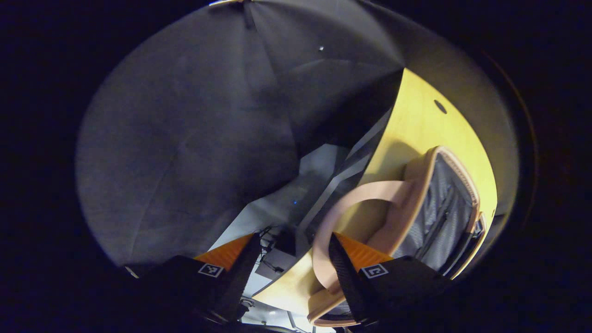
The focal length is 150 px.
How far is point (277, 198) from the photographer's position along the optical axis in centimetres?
93.3

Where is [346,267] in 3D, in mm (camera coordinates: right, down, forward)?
(34, 81, 82)

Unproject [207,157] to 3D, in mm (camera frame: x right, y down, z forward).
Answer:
(-242, -36, 342)

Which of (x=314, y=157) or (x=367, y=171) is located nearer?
(x=367, y=171)

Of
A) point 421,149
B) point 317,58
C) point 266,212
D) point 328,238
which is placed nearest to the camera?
point 328,238

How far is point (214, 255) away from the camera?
0.08 metres

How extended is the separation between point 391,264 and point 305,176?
92.6 cm

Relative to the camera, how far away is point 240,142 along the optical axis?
374mm

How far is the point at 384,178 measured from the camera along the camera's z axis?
7.70 inches

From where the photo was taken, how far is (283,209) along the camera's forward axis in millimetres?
920

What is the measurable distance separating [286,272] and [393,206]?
17.5cm

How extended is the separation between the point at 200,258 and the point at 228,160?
373mm

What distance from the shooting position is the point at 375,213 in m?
0.18

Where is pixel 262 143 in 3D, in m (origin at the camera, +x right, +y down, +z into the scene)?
(-0.110, -0.087, 0.428)

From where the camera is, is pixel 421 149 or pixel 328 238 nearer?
pixel 328 238

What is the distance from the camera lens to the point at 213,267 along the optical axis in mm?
63

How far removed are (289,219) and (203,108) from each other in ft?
2.79

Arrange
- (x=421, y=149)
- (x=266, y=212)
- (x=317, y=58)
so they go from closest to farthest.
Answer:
1. (x=421, y=149)
2. (x=317, y=58)
3. (x=266, y=212)

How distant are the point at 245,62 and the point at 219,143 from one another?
22.8cm

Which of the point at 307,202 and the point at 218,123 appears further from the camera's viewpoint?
the point at 307,202

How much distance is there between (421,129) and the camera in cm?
22.6

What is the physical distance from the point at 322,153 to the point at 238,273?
101.4cm

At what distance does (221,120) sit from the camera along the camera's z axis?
28.4 cm
